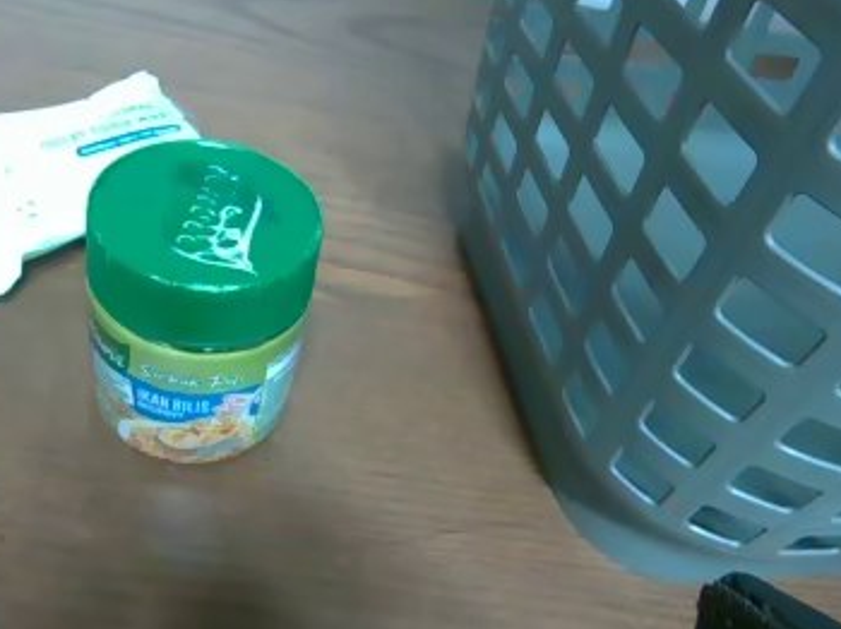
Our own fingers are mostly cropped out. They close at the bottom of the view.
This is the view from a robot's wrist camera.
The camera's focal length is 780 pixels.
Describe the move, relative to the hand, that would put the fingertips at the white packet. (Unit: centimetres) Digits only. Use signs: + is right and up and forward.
(-11.2, 0.3, 21.6)
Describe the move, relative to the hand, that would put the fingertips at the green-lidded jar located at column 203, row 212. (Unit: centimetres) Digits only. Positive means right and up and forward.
(-3.1, 0.9, 13.7)
